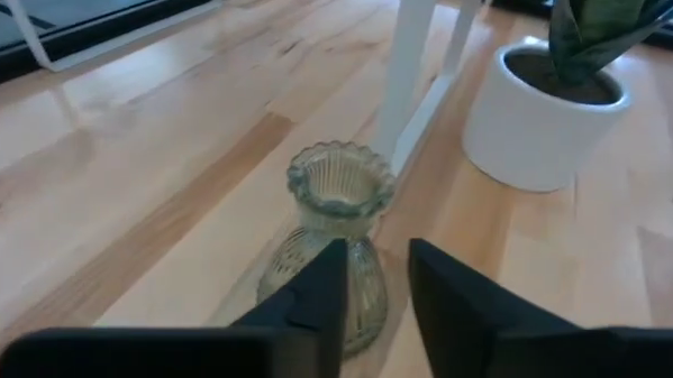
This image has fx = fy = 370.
Q: Looking at this photo, what's the depth of pixel (x=155, y=74)? Report lengths in cm. Digits only.
A: 31.0
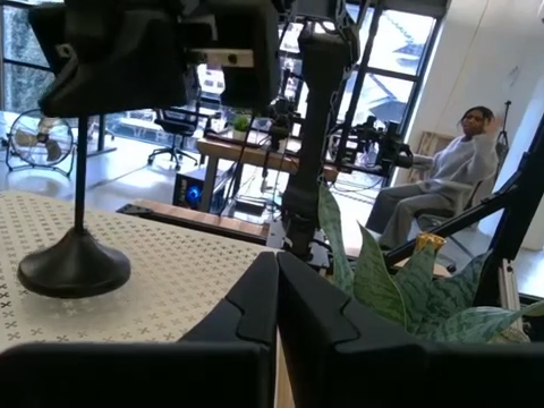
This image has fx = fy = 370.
Q: Looking at this photo, what's the depth of pixel (x=440, y=363)? Report lengths in cm. Digits only.
A: 3.6
